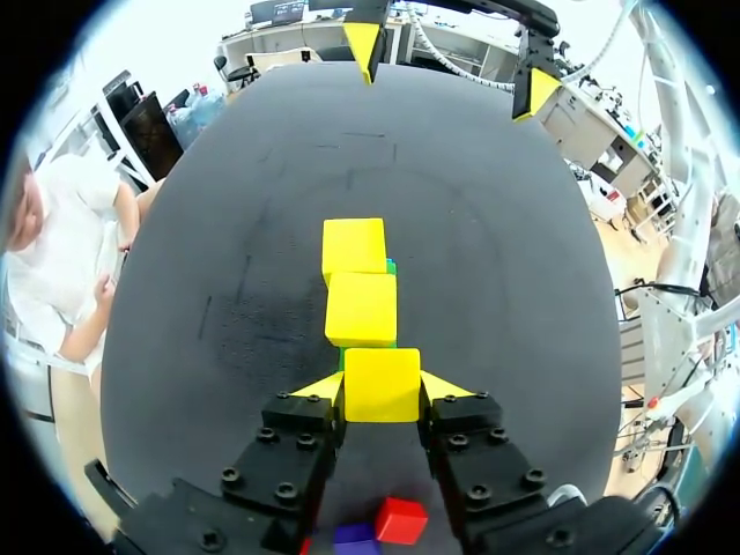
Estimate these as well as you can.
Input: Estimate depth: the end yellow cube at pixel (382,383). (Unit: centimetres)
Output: ~9.1 cm
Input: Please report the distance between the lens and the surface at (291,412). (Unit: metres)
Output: ~0.069 m
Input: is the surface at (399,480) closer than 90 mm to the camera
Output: no
